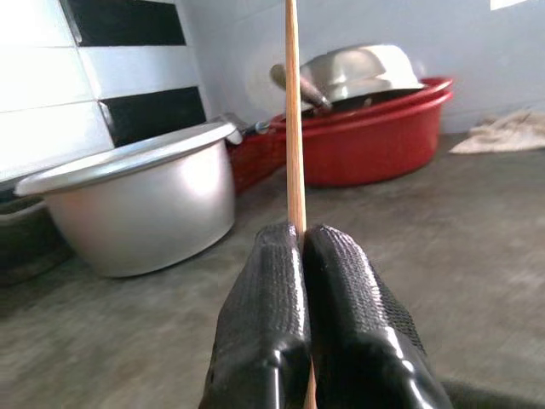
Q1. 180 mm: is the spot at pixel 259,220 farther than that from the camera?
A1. yes

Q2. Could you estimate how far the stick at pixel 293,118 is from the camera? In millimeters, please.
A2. around 127 mm

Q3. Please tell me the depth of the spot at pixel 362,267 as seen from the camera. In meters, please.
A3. around 0.069 m

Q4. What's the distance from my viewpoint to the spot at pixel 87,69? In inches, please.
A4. around 25.0 in

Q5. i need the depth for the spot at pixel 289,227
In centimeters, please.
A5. around 8.9 cm

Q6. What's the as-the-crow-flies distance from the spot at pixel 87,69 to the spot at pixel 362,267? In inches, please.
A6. around 28.4 in

